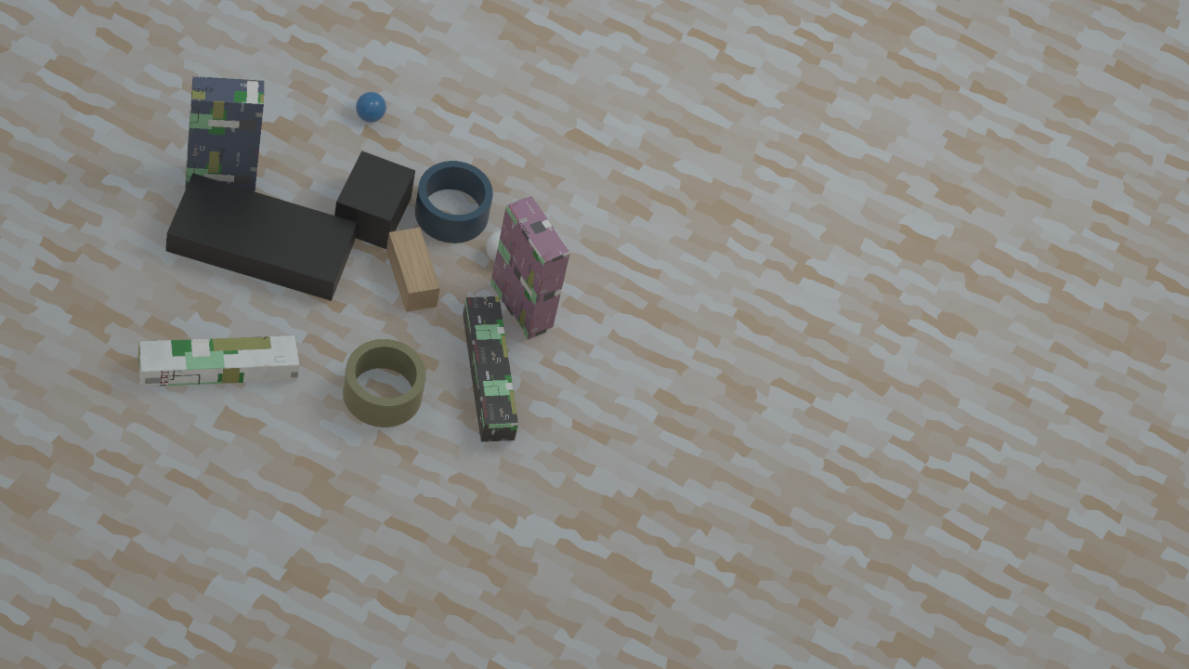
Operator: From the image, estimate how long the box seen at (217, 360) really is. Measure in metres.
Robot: 0.19
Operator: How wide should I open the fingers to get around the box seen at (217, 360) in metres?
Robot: 0.05
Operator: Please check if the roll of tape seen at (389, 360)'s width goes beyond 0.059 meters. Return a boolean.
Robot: true
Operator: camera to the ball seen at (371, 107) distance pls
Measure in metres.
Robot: 4.51
